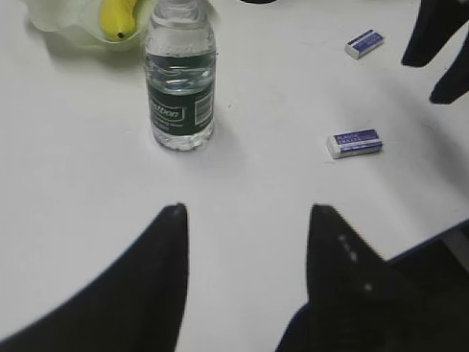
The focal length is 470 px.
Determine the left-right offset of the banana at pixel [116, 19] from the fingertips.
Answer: left: 4.8 inches
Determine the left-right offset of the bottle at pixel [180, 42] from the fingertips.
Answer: left: 1.8 inches
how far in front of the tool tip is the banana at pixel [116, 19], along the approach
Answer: 14.2 inches
